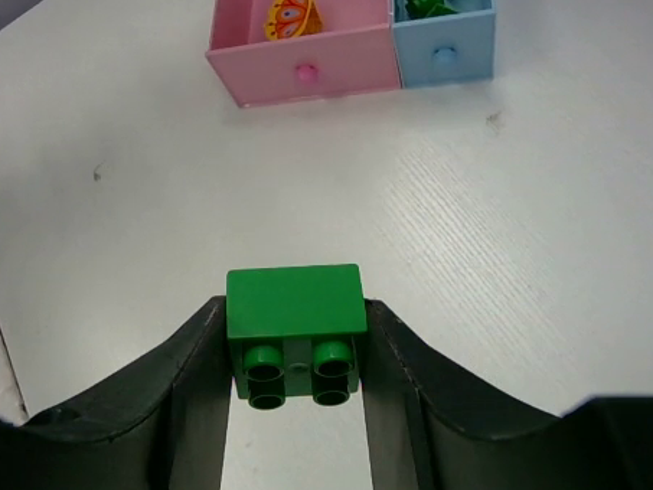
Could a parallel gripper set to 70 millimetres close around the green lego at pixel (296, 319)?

yes

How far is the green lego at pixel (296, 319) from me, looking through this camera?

~127 millimetres

